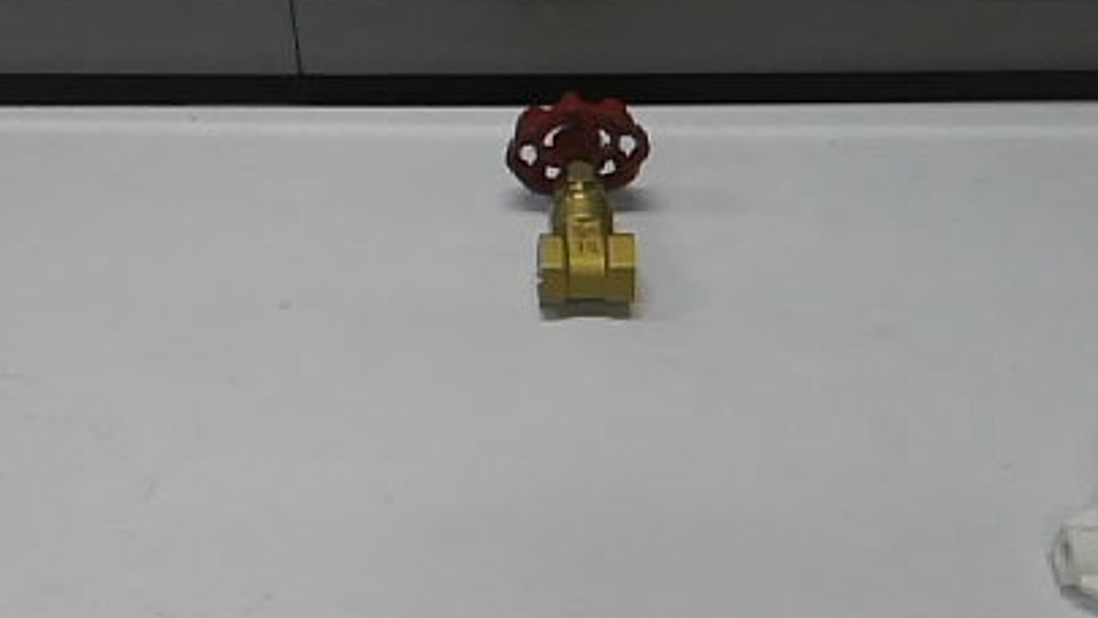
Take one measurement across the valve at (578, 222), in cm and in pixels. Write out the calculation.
Real size: about 7.4 cm
Edges: (578, 96), (578, 299)
Size in the image = 299 - 96 = 203 px
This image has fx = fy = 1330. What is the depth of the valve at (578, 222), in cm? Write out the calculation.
Depth = focal length * real size / size in the image = 1330 * 7.4 / 203 = 48.5 cm
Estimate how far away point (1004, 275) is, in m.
0.49
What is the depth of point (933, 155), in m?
0.53
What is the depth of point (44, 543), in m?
0.40
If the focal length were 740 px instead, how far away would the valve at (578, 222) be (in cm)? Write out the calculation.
Depth = focal length * real size / size in the image = 740 * 7.4 / 203 = 27.0 cm
